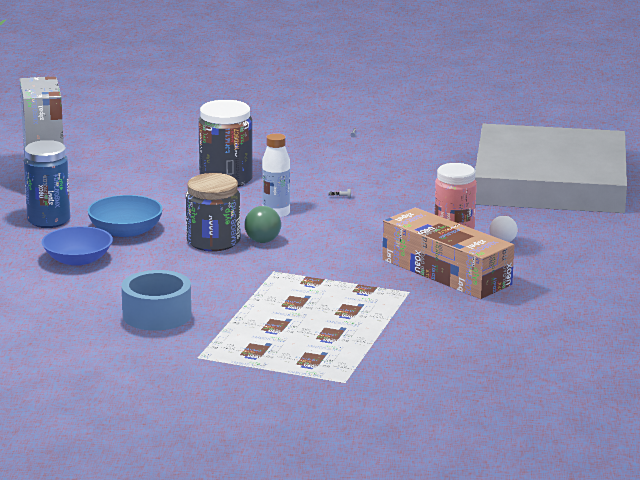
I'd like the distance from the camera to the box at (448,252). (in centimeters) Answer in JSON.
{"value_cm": 280}
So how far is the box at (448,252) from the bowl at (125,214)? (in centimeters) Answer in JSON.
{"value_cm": 55}
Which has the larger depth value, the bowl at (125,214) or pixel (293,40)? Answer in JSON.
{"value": "pixel (293,40)"}
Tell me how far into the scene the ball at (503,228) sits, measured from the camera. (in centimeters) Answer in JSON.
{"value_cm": 293}
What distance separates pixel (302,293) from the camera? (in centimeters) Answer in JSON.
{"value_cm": 279}
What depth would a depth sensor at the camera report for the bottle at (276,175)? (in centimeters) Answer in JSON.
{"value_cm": 302}
